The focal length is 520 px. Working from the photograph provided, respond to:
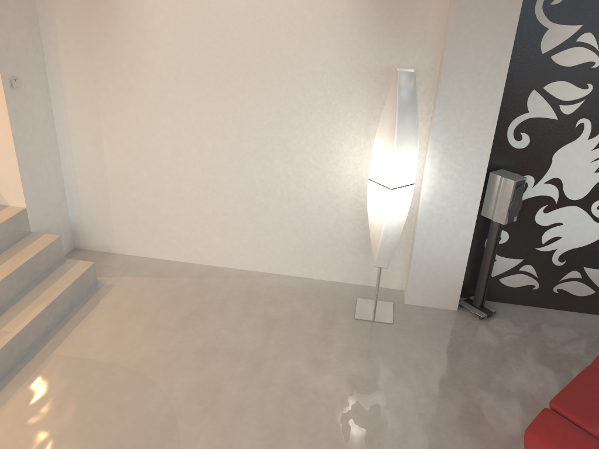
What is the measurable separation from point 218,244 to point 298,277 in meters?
0.73

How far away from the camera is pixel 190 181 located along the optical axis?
4.14 meters

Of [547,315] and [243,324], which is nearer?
[243,324]

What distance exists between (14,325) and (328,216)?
2282 millimetres

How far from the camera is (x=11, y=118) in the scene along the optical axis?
11.9 ft

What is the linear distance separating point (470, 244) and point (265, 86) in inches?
73.5

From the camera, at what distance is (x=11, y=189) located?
152 inches

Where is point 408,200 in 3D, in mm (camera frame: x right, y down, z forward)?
(736, -160, 3498)

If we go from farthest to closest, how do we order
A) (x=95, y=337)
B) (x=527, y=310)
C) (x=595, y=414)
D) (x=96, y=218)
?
(x=96, y=218), (x=527, y=310), (x=95, y=337), (x=595, y=414)

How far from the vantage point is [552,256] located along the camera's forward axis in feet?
12.8

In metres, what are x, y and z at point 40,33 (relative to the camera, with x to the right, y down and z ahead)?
(-1.92, -1.42, 3.84)

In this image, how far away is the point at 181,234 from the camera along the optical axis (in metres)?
4.36

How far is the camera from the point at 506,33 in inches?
124

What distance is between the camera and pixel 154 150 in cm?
408

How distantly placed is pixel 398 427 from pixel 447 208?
1.54 m

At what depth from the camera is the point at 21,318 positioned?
3331 mm

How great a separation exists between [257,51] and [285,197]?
3.61 feet

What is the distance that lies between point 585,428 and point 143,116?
3.44 meters

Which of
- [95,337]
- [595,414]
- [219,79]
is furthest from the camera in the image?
[219,79]

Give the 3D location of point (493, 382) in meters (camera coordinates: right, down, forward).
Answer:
(1.23, 1.00, 3.29)

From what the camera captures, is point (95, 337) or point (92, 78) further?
point (92, 78)

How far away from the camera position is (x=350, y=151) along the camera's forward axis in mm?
3821

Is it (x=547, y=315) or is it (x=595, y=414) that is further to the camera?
(x=547, y=315)
